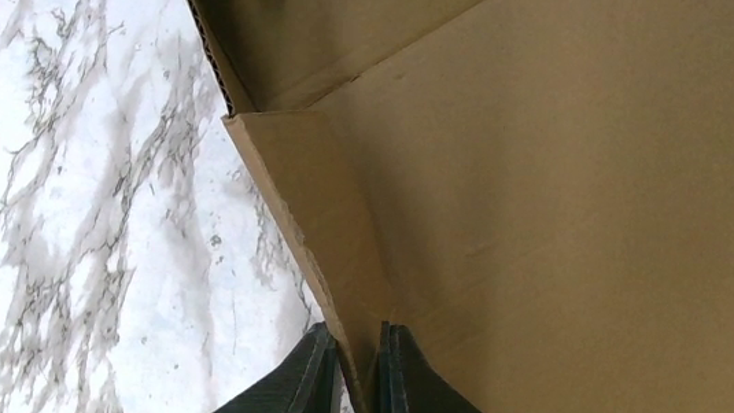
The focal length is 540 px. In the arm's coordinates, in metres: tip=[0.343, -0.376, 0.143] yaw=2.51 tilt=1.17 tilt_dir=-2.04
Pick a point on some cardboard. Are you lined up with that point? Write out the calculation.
Cardboard: pixel (564, 129)
Going straight down, the gripper lands at: (363, 338)
Offset right in the picture ≈ 0.058 m
Offset up in the picture ≈ 0.075 m
Picture right, in the arm's axes = (cos(yaw), sin(yaw)) = (cos(2.51), sin(2.51)) = (-0.807, 0.590)
Picture up, in the arm's axes = (-sin(yaw), cos(yaw)) = (-0.590, -0.807)
Move = offset right · picture right + offset up · picture up = 0.058 · (-0.807, 0.590) + 0.075 · (-0.590, -0.807) = (-0.091, -0.026) m
New position = tip + move = (0.343, -0.376) + (-0.091, -0.026) = (0.252, -0.402) m
Distance to move = √((-0.091)² + (-0.026)²) = 0.095 m
Lined up (within 0.02 m)? 0.095 ≥ 0.02, so no
